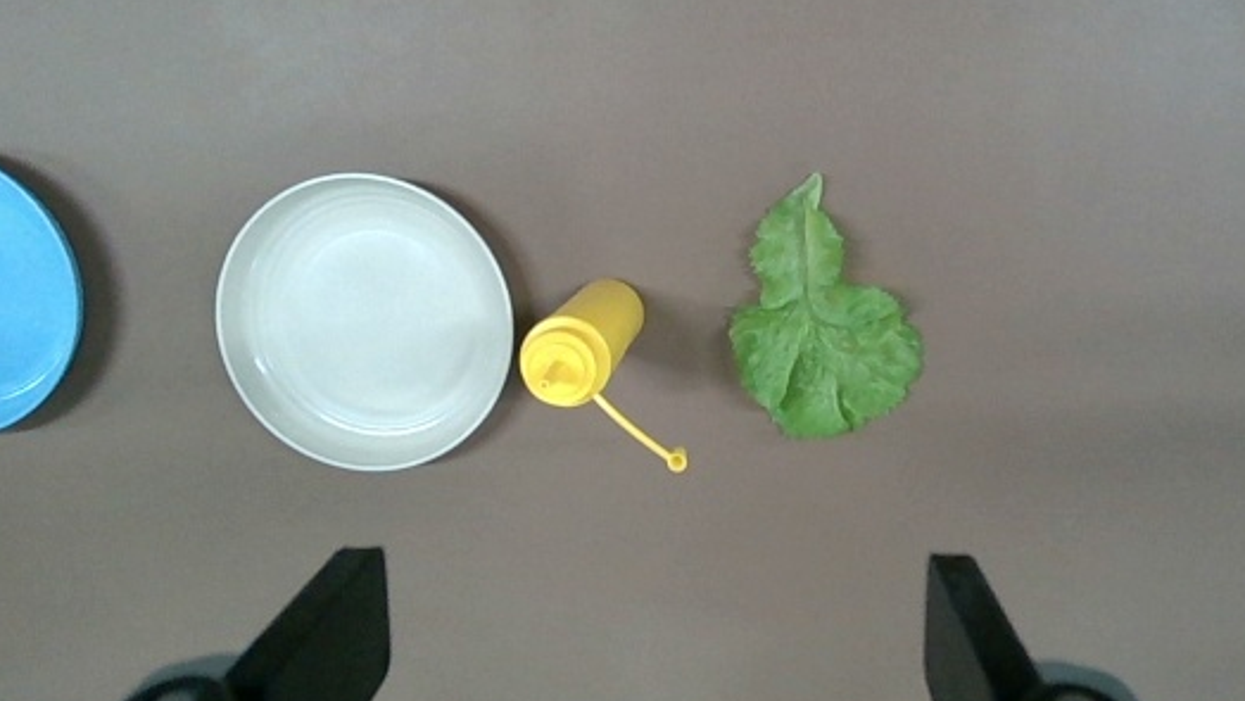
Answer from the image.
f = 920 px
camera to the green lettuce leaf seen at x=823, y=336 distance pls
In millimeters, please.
Approximately 590 mm.
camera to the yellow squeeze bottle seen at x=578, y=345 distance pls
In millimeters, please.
Approximately 461 mm.
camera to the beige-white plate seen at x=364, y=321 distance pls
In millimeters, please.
Approximately 620 mm.
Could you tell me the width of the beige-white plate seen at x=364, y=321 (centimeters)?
Best guess: 19.8 cm.
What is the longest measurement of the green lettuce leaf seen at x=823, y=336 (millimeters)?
142 mm end to end.
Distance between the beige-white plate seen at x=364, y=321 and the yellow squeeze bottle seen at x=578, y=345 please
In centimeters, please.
About 23.3 cm.
